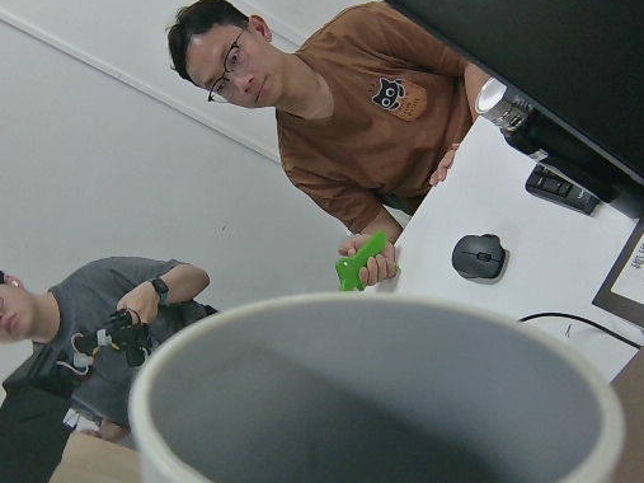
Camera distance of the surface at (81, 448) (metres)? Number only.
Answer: 1.24
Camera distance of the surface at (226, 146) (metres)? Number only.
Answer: 2.28
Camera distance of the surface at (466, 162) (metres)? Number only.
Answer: 1.06
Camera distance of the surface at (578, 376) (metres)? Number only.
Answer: 0.12
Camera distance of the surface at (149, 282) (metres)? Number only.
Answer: 1.58
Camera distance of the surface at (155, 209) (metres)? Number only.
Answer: 2.31
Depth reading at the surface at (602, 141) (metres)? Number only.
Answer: 0.45
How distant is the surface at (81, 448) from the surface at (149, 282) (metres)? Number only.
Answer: 0.48
